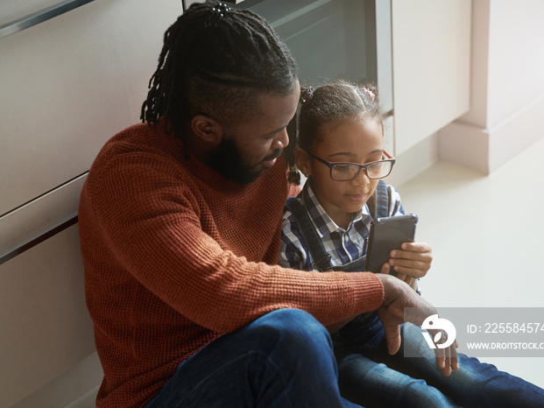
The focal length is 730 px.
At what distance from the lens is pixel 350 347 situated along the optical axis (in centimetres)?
127

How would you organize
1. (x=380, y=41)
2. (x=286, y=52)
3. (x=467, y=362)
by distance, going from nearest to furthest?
(x=286, y=52), (x=467, y=362), (x=380, y=41)

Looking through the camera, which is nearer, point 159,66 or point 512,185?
point 159,66

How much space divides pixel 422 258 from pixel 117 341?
524 millimetres

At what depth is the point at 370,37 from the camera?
1.70 metres

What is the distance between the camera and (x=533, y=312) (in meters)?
1.62

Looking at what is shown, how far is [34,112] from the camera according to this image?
1.12m

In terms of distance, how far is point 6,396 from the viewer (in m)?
1.24

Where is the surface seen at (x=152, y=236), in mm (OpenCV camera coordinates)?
(-158, 44, 970)

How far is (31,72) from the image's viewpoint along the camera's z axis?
109 cm

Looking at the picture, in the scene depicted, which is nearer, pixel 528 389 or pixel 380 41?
pixel 528 389

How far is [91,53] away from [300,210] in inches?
17.2

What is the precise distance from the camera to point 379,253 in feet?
4.07

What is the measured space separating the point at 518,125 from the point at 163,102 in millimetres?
1407

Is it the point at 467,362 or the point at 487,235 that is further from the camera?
the point at 487,235

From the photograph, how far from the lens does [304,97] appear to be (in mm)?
1264

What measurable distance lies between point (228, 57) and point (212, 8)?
9cm

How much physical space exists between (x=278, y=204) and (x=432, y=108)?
2.89 feet

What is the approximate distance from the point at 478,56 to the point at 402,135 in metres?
0.34

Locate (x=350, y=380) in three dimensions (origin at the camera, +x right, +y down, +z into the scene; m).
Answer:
(0.13, 0.29, 1.22)

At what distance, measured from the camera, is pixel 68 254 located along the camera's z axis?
125 centimetres

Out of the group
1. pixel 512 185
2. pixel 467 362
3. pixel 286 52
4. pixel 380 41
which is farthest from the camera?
pixel 512 185

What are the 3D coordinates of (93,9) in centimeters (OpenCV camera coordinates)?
(-28, -31, 115)
